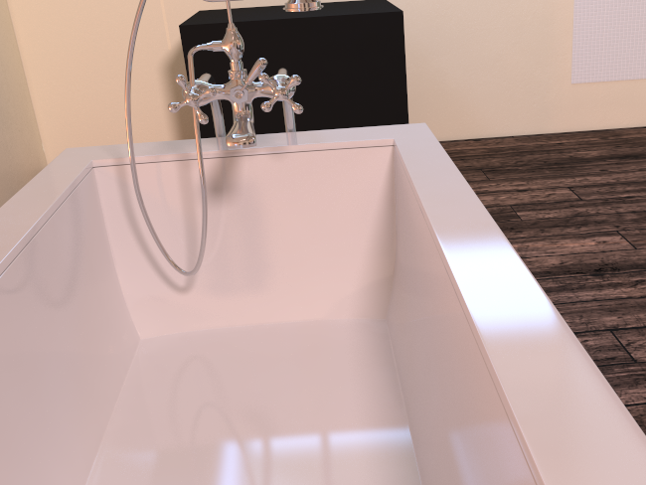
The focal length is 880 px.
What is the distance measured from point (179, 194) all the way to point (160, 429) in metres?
0.56

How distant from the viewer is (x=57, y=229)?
1552mm

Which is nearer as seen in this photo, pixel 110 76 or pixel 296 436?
pixel 296 436

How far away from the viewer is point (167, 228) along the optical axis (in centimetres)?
189

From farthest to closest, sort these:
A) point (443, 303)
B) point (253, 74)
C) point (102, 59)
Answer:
point (102, 59)
point (253, 74)
point (443, 303)

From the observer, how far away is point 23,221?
1461 millimetres

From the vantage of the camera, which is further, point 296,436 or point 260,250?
point 260,250

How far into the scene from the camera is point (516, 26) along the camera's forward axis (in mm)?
4650

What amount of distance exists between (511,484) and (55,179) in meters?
1.21

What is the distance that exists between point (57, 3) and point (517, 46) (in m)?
2.35

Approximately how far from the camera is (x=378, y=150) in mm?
1870

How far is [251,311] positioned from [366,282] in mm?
254

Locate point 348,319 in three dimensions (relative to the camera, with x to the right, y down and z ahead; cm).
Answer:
(5, 17, 189)

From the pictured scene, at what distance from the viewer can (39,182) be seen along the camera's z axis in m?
1.71

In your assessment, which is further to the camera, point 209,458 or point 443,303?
point 209,458

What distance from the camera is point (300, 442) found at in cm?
144

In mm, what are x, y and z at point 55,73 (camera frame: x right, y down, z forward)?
(-1366, -861, 4682)

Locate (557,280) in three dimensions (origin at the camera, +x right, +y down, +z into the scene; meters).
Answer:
(0.75, 0.12, 2.79)

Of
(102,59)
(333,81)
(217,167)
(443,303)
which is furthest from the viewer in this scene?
(102,59)

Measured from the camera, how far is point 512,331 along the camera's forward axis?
91 centimetres

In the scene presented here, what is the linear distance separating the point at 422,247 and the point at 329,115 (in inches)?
91.0

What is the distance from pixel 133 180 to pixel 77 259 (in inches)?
7.7

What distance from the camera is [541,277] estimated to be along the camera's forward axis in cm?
282
